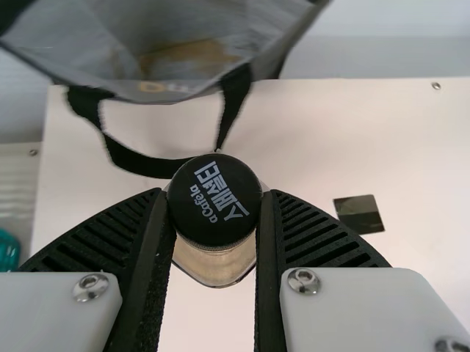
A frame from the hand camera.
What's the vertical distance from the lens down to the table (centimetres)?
34.2
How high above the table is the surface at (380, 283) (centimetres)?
27.5
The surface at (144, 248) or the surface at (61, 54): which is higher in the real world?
surface at (144, 248)
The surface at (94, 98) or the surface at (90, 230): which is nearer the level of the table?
surface at (94, 98)
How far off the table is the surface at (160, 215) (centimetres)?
23.4
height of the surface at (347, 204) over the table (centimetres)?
0.0
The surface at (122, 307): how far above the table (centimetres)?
26.2
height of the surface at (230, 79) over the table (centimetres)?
18.2
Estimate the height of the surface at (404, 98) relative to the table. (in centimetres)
0.0
